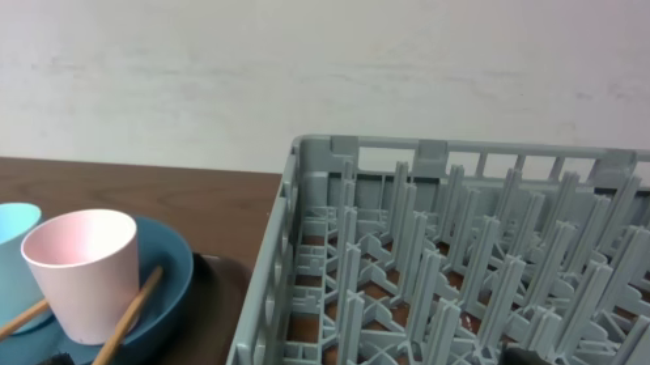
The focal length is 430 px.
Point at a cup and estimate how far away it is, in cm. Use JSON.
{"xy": [80, 247], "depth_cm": 32.3}
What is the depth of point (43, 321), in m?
0.343
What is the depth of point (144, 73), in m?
0.582
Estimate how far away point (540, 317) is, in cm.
25.3
